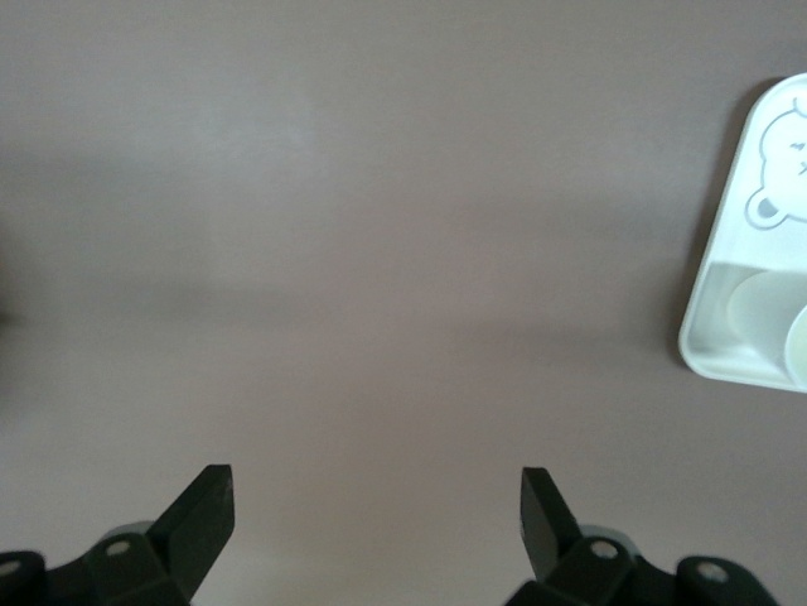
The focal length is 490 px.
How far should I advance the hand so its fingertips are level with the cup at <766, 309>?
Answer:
about 6.8 inches
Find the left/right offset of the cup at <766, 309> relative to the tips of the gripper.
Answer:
right by 10.0 inches
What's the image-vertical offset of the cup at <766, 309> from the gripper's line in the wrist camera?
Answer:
up by 1.8 inches
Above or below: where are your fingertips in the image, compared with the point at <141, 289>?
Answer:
below
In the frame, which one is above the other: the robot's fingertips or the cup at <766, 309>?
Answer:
the cup at <766, 309>
